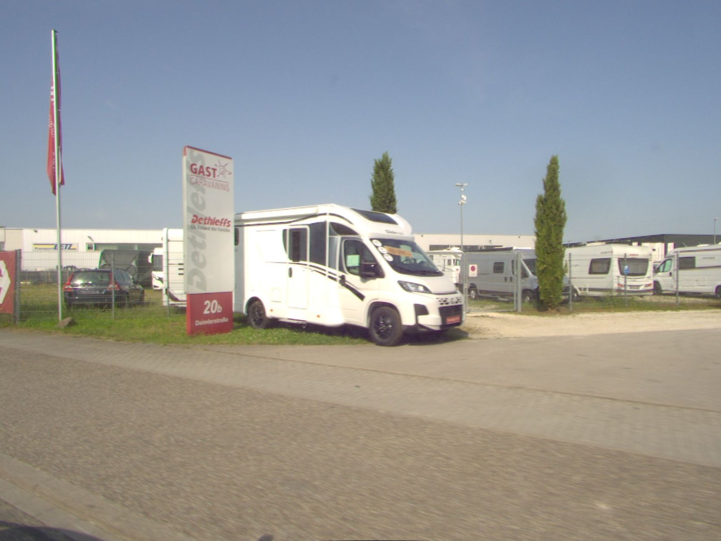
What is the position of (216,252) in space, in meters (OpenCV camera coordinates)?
(-3.29, -0.40, 10.19)

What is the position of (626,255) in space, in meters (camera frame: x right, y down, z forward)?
(10.42, -0.58, 17.03)

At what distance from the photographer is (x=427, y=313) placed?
26.4 feet

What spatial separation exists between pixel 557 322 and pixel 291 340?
7.52m

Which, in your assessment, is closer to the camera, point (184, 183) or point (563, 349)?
point (563, 349)

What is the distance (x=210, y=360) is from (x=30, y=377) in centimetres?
244

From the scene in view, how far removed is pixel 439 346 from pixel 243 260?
18.1ft

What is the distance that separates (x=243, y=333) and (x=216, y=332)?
681mm

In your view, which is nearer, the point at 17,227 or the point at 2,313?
the point at 2,313

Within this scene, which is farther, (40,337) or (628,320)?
(628,320)

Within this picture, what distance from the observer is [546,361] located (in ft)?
22.0

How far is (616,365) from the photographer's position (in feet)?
20.9

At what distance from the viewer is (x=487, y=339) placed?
30.1ft

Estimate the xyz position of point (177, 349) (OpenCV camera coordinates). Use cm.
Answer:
(-339, 141, 827)

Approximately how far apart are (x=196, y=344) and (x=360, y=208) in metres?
4.33

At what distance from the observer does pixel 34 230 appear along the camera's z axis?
67641 millimetres

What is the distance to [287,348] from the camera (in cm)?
815

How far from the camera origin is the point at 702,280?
21.9 m

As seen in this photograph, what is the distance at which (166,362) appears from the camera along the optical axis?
723cm

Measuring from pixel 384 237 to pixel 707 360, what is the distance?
19.0 ft

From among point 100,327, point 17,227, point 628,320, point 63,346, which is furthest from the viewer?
point 17,227

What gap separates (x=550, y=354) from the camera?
7.36 metres

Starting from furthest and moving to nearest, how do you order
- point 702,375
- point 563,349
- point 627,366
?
point 563,349, point 627,366, point 702,375
